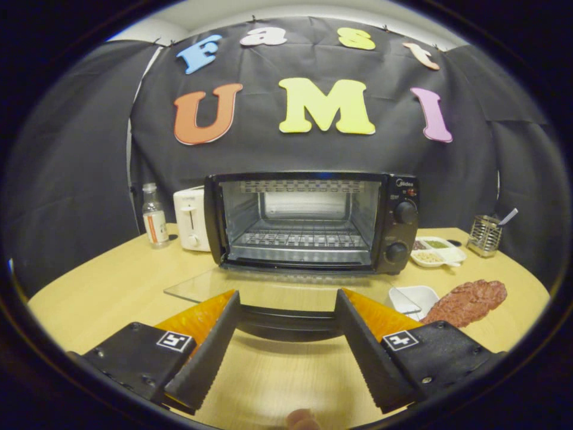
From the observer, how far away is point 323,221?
49.6 centimetres

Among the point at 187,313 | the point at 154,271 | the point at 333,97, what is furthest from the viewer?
the point at 333,97

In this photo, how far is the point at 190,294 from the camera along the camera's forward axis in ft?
0.85

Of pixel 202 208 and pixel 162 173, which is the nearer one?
pixel 202 208

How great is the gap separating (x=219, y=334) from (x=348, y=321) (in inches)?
3.18

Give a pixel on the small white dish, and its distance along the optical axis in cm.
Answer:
[415,297], 19.3 cm

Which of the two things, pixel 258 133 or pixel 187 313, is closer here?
pixel 187 313

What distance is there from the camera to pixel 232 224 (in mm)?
344

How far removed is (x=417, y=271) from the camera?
0.30m

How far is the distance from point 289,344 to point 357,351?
0.441 feet

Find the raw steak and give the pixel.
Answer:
[466,301]

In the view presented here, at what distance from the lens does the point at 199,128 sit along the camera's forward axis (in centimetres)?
63.4

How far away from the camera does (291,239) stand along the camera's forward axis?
15.52 inches

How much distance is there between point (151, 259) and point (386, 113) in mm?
932

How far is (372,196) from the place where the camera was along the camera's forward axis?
297 millimetres

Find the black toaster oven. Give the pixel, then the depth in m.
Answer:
(314,220), 0.504 m

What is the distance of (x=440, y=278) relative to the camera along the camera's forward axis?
258 mm

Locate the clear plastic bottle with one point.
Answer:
[155,216]

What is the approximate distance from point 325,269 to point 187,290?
237mm

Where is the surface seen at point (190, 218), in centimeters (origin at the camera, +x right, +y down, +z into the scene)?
(-21.8, 0.9, 39.6)

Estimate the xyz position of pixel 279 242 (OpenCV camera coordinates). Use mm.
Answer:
(-14, 62, 381)
